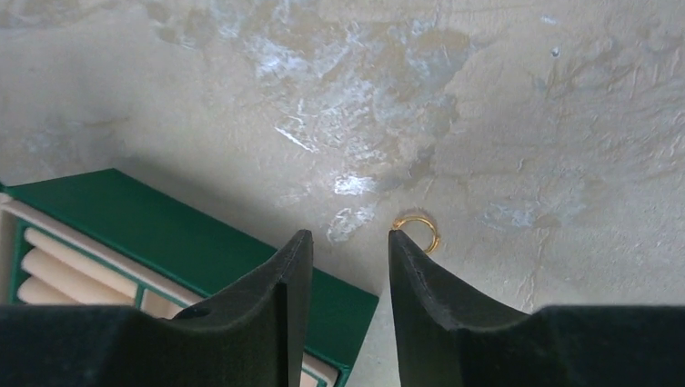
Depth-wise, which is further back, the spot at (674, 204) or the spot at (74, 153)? the spot at (74, 153)
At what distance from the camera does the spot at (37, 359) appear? 3.2 cm
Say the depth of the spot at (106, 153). 23.0 cm
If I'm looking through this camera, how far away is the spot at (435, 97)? 17.5 cm
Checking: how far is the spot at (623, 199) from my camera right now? 16.3 cm
